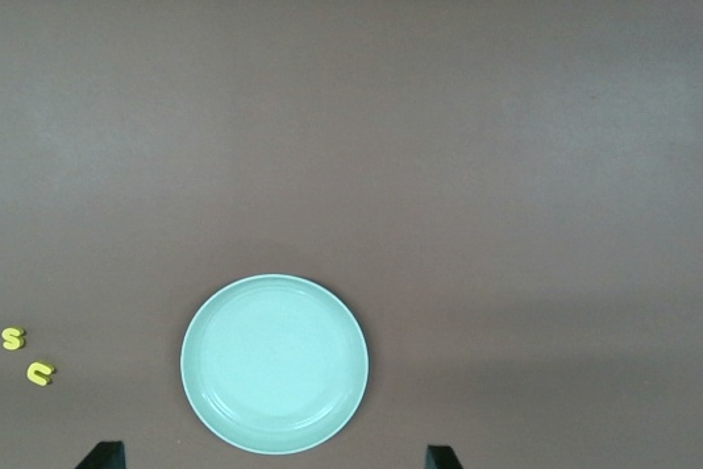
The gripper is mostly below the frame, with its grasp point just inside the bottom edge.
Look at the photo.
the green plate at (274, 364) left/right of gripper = left
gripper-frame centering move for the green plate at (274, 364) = 0.029 m left / 0.088 m down
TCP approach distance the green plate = 0.389 m
